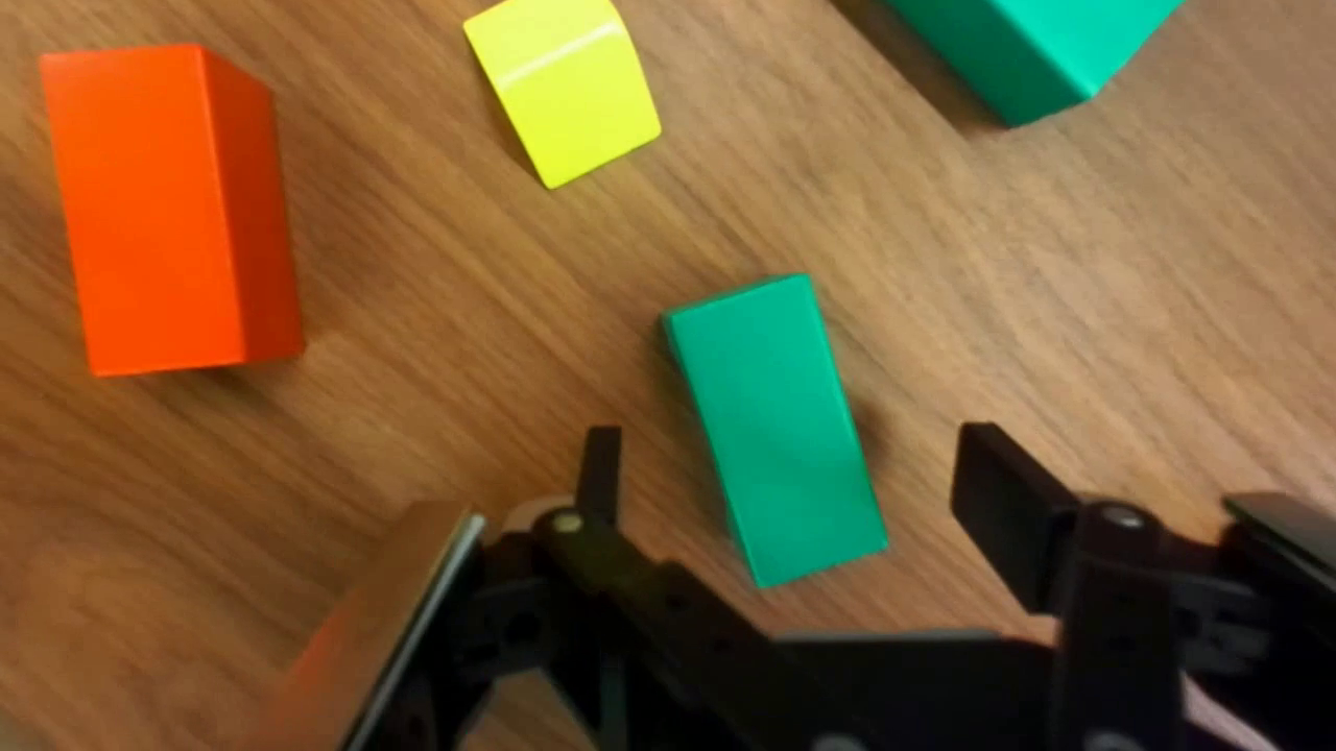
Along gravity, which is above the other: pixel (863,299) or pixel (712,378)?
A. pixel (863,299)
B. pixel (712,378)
B
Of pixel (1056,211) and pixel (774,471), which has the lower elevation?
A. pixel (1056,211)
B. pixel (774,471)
A
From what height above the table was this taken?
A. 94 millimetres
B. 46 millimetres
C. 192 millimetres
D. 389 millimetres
C
